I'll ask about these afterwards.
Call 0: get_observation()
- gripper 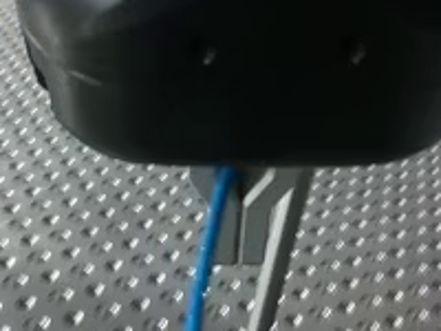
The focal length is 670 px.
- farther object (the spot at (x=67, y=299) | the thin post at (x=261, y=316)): the spot at (x=67, y=299)
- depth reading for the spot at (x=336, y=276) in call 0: 12.1 in
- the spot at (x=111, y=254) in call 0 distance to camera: 11.5 in
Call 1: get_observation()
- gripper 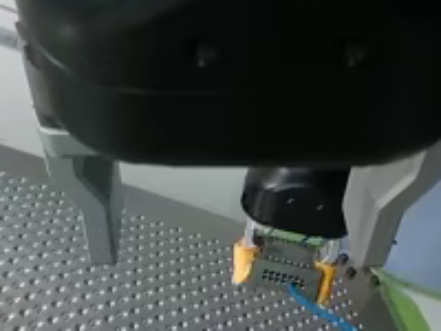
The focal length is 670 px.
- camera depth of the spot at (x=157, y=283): 22.1 in
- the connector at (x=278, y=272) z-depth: 16.7 in
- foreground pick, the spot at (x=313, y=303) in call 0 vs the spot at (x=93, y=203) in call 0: the spot at (x=313, y=303) in call 0
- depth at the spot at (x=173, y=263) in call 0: 11.6 in
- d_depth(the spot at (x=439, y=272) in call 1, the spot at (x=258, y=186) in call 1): 16.7 in
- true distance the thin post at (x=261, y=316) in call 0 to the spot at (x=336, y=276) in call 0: 4.2 in
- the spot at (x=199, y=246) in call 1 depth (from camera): 25.7 in
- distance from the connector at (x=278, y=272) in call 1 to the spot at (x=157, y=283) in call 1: 6.5 in
